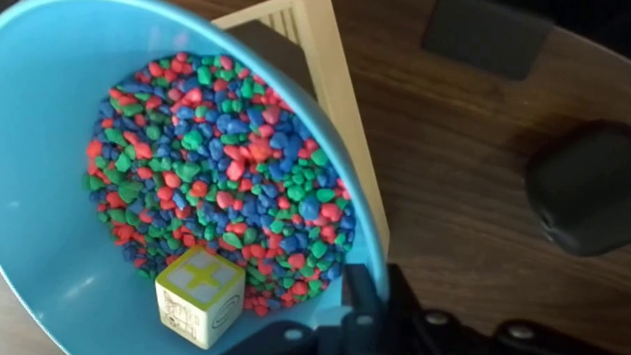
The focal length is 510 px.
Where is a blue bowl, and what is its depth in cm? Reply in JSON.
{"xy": [33, 152], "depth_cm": 21.0}
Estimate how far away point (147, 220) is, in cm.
23.5
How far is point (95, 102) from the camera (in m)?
0.214
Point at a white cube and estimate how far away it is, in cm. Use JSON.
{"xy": [200, 299], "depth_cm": 21.2}
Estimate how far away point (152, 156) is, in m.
0.219
